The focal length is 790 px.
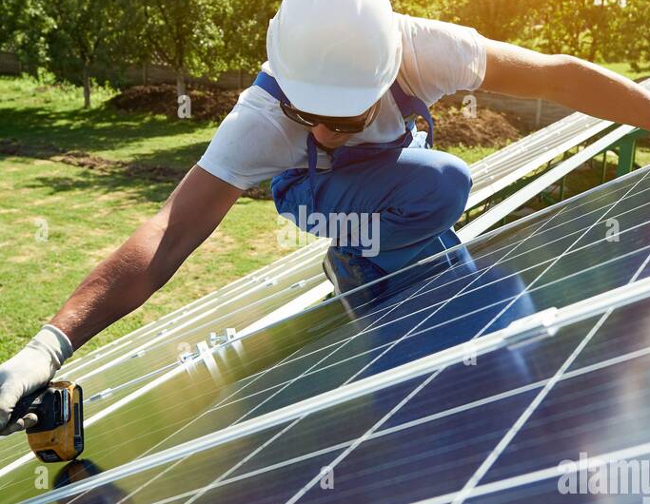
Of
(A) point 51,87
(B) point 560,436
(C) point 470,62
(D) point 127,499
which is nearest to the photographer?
(B) point 560,436

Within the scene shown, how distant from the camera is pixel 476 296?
375cm

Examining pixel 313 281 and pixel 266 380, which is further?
pixel 313 281

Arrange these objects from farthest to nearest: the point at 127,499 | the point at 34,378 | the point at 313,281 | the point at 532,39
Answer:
the point at 532,39, the point at 313,281, the point at 34,378, the point at 127,499

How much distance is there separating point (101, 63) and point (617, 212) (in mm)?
27777

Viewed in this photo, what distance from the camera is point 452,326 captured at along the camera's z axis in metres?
3.28

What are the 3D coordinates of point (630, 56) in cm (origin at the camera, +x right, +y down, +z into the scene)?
(1043, -666, 2704)

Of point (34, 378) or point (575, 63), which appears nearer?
point (34, 378)

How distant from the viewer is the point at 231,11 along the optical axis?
2617 centimetres

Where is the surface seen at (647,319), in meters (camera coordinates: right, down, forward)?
(0.97, 0.20, 2.36)

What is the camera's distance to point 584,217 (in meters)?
4.77

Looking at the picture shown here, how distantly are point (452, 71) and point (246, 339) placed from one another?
2.26 meters

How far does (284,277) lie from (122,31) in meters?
22.0

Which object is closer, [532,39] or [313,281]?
[313,281]

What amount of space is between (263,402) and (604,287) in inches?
57.4

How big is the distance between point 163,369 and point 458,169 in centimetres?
237

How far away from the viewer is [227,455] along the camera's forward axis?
274cm

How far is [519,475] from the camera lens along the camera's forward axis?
5.63 feet

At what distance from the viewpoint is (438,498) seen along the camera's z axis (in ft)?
5.77

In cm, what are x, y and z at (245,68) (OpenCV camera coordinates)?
(-266, -610, 2650)

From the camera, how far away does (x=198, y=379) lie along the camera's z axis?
15.2 ft

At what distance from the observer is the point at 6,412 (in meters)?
3.27

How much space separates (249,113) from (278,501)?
260cm
